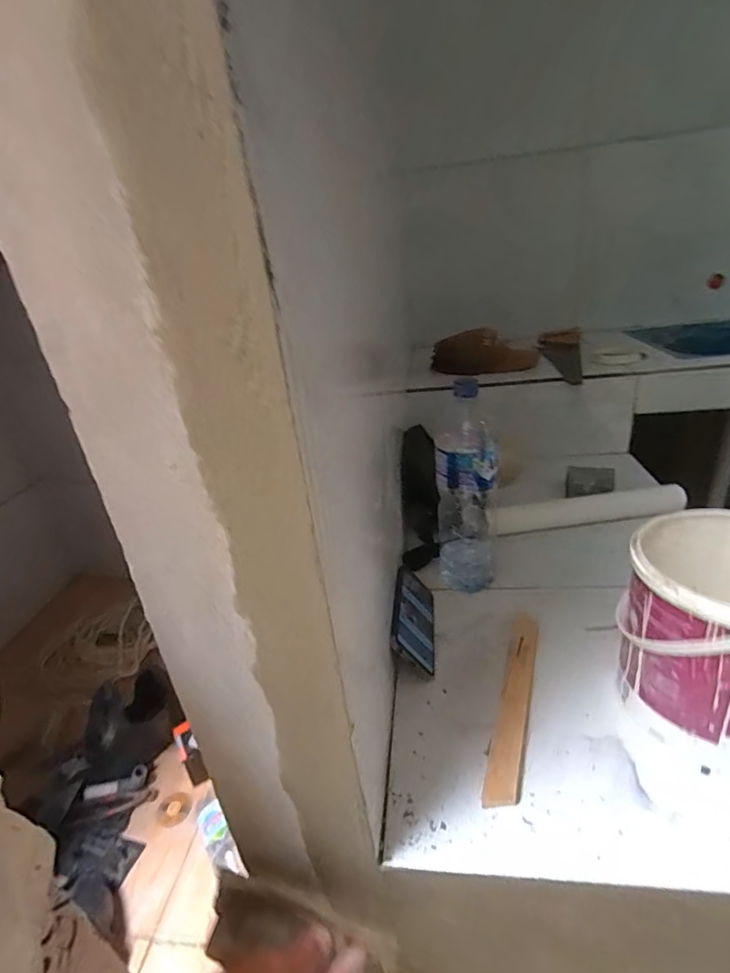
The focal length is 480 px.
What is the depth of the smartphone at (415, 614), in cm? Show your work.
Opposite edges: (414, 572), (414, 668)
True span parallel to the image plane: about 12.9 cm
Apparent span = 668 - 572 = 96 px
Distance = focal length * true span / apparent span = 480 * 12.9 / 96 = 64.5 cm
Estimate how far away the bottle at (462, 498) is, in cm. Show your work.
Opposite edges: (462, 377), (472, 593)
True span parallel to the image plane: about 31.2 cm
Apparent span = sqrt((472 - 462)^2 + (593 - 377)^2) = 216 px
Distance = focal length * true span / apparent span = 480 * 31.2 / 216 = 69.3 cm
